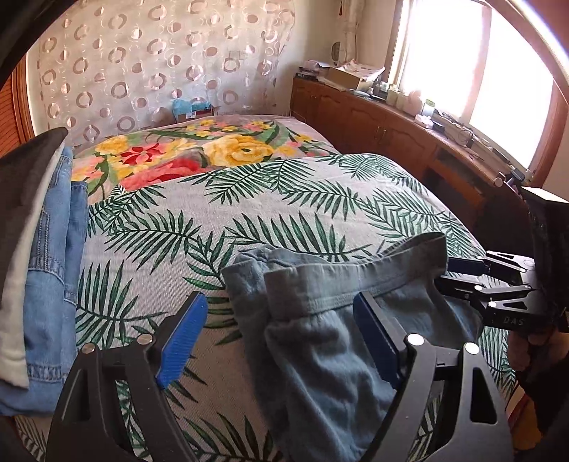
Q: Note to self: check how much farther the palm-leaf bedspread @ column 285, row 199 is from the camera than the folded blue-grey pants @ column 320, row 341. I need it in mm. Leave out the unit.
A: 131
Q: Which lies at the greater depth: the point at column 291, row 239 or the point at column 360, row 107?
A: point at column 360, row 107
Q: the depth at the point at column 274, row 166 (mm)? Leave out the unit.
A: 292
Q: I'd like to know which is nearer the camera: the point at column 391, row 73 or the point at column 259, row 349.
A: point at column 259, row 349
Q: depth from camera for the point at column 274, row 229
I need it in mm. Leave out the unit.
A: 214
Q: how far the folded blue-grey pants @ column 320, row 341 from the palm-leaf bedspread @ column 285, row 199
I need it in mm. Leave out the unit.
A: 168
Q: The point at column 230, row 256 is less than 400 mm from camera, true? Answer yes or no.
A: Yes
